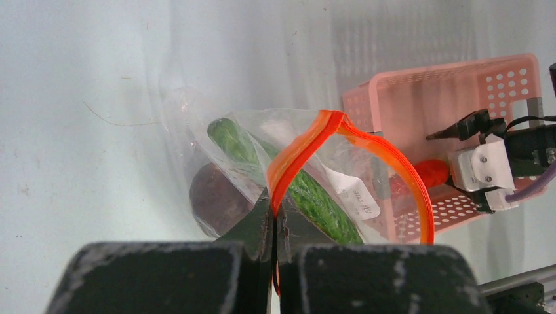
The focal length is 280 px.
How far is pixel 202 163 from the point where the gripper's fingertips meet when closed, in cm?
21.1

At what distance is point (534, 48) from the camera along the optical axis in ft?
1.72

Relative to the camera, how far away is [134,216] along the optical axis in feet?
1.04

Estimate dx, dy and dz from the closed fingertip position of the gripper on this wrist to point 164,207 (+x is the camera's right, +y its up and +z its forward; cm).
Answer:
(-13.3, -3.9, 17.9)

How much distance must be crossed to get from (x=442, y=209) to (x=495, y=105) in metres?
0.20

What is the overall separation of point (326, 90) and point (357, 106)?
0.174ft

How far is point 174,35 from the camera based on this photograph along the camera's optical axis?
32.3 cm

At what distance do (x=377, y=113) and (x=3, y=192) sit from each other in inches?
15.66

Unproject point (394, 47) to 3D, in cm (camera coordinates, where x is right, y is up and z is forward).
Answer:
(17.2, 16.6, 42.3)

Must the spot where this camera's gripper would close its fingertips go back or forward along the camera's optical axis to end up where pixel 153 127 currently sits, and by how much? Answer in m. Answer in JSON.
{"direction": "forward", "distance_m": 0.171}

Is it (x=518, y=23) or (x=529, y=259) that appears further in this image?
(x=529, y=259)

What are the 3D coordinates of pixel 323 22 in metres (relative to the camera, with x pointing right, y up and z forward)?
(0.059, 0.185, 0.384)

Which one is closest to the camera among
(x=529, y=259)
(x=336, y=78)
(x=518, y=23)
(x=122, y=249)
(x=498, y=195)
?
(x=122, y=249)

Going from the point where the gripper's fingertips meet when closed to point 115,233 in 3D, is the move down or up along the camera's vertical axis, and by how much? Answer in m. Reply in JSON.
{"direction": "down", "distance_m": 0.066}

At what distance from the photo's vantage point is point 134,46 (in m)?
0.31

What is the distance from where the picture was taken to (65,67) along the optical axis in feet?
0.95

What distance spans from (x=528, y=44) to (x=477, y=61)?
0.26m

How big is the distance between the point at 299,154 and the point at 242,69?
0.866 feet

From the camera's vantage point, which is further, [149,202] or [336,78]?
[336,78]

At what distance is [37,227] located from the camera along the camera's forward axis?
11.35 inches

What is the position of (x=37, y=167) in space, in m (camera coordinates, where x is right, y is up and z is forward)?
(-0.248, -0.011, 0.286)

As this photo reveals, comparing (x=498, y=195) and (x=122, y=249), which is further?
(x=498, y=195)

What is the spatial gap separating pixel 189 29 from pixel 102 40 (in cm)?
9.3

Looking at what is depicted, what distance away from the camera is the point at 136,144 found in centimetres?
31.5

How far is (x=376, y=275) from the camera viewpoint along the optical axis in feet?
0.10

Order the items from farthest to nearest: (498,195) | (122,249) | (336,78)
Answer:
(336,78)
(498,195)
(122,249)

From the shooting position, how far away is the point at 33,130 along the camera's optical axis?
0.28 m
